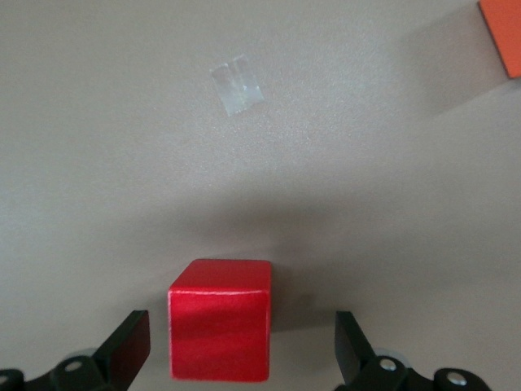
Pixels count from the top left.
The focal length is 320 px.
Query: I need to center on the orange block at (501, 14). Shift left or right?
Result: In the photo, the orange block at (501, 14) is found to the right of the gripper.
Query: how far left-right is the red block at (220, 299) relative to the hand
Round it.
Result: The TCP must translate sideways to align with the red block at (220, 299), by 1 centimeter left.
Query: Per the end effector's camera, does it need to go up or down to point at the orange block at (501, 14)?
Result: For pointing at the orange block at (501, 14), the required shift in the wrist image is up.
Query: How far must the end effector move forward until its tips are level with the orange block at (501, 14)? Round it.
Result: The gripper's remaining advance to be level with the orange block at (501, 14) is 2 centimeters.
